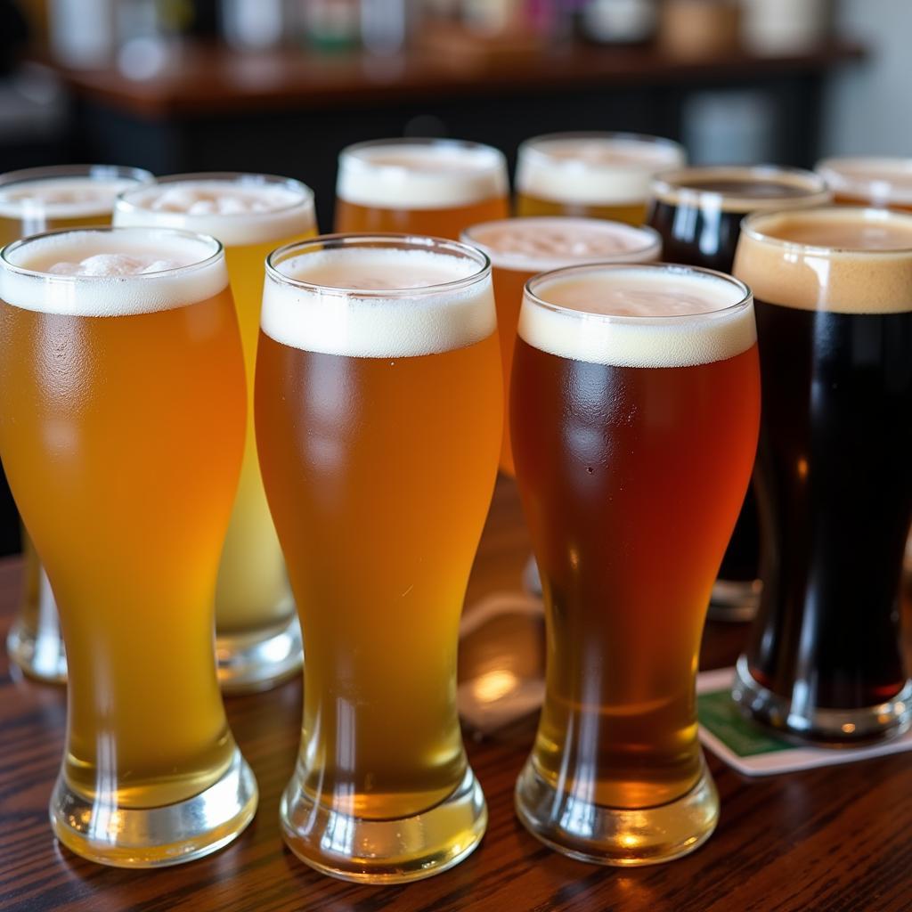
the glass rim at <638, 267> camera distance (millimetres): 661
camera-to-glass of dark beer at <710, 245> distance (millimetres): 793
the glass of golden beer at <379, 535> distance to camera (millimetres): 610
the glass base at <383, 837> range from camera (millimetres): 639
